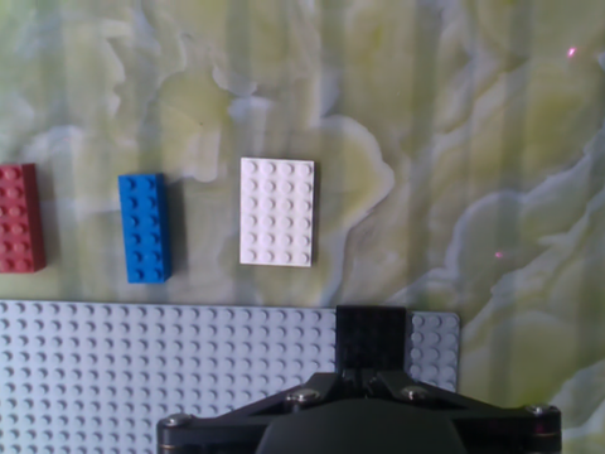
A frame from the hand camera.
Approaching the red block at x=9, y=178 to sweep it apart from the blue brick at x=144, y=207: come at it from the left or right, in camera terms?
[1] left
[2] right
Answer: 2
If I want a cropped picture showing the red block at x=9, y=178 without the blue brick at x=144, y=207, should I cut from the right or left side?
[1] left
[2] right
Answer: 2
